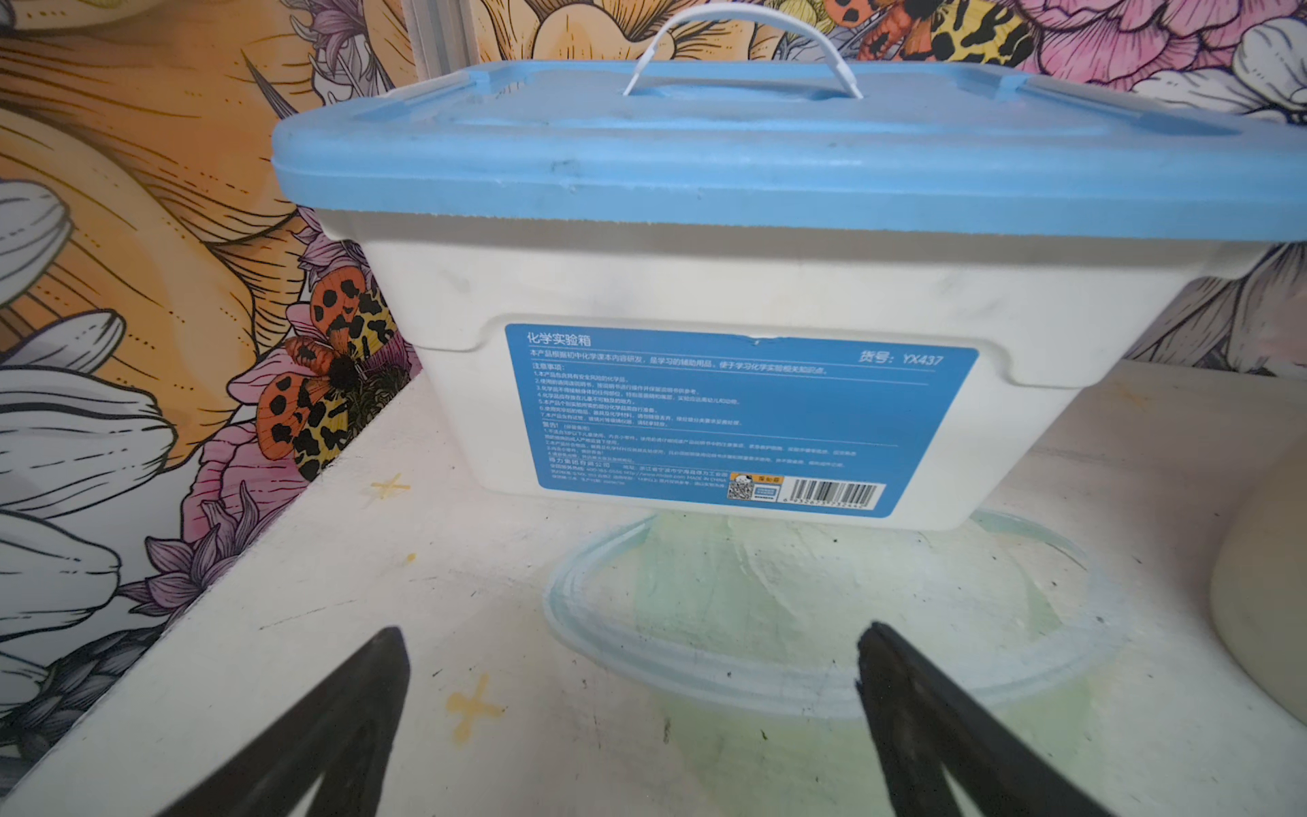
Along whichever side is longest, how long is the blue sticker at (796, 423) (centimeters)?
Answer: Probably 17.6 centimeters.
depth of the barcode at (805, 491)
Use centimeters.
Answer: The barcode at (805, 491) sits about 22.2 centimeters away.
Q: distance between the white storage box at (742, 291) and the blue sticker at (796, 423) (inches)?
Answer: ~2.6 inches
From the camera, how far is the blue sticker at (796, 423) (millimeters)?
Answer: Estimated at 193 millimeters.
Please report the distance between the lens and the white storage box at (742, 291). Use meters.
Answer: About 0.153 meters from the camera.
